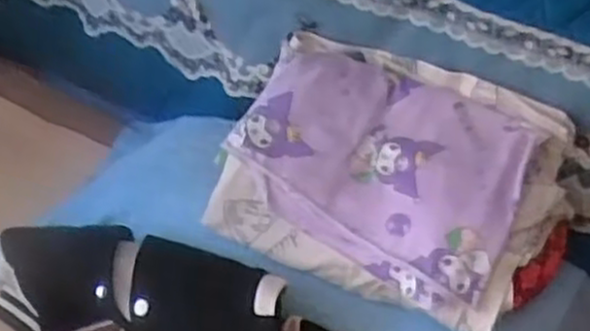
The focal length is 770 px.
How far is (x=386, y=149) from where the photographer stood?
76.6 cm

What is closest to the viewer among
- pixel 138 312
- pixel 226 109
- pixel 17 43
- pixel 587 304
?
pixel 138 312

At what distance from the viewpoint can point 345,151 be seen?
2.528 ft

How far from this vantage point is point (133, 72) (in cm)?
99.8

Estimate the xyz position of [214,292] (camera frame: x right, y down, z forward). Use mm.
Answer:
(-78, 123, 741)

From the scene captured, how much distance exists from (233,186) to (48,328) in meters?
0.254

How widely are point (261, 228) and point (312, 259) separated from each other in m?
0.066

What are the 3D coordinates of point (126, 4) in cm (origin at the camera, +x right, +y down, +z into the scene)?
(-20.8, -19.9, 95.3)

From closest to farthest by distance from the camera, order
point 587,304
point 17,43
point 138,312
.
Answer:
point 138,312 → point 587,304 → point 17,43

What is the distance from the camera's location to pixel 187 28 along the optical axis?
2.986 feet

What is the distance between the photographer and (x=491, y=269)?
0.690 meters

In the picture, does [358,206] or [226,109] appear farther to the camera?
[226,109]

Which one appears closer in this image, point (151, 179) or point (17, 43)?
point (151, 179)

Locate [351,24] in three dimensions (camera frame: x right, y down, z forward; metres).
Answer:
(0.059, -0.146, 0.801)

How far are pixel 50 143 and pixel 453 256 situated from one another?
0.620 m

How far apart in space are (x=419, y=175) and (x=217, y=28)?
0.307 m

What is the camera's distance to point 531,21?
2.356 ft

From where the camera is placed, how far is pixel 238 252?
797 millimetres

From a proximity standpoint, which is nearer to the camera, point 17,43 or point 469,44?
point 469,44

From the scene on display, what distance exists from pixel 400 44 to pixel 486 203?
0.193 meters

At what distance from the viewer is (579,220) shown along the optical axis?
780mm

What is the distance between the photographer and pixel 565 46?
710mm

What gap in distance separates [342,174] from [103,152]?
413 millimetres
